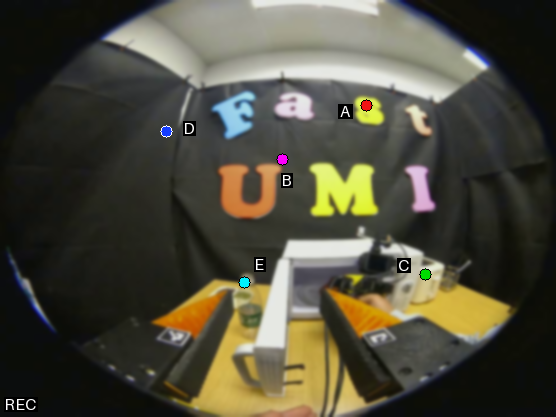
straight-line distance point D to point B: 64.0 cm
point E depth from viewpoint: 36.4 cm
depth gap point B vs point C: 49.1 cm
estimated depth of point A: 88.4 cm
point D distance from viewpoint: 74.9 cm
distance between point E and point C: 54.2 cm
